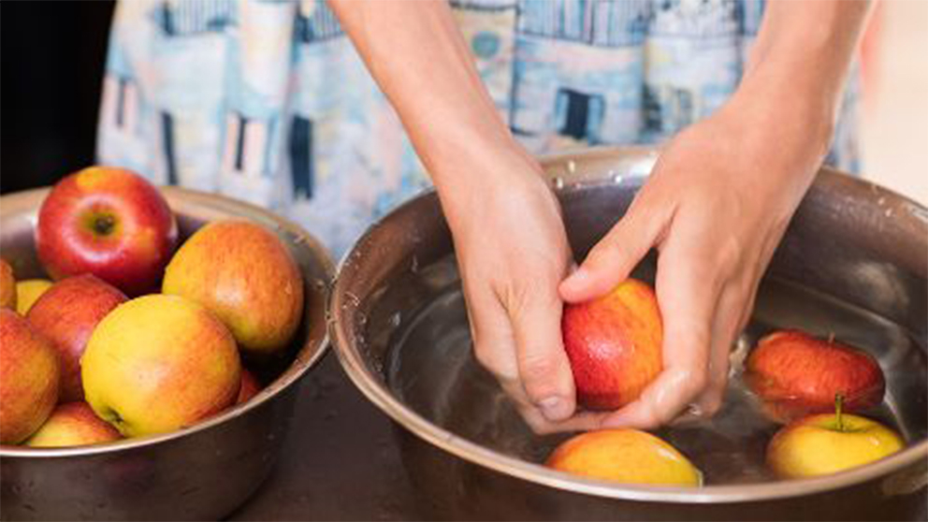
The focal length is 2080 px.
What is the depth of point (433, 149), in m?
1.06
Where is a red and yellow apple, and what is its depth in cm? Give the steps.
Pixel: (159, 366)
Edge pixels: (82, 375), (238, 355)
Span in the image = sqrt((238 - 82)^2 + (375 - 355)^2) = 157 px
Actual span: about 7.4 cm
Distance from the camera = focal length * actual span / span in the image = 2080 * 7.4 / 157 = 98.0 cm
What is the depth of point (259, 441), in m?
0.98
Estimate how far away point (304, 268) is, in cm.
109.4
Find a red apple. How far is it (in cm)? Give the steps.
Pixel: (107, 228)
Edge pixels: (39, 211), (174, 245)
Span in the image = sqrt((174 - 39)^2 + (245 - 211)^2) = 139 px
Actual span: about 7.3 cm
Distance from the camera = focal length * actual span / span in the image = 2080 * 7.3 / 139 = 109.2 cm
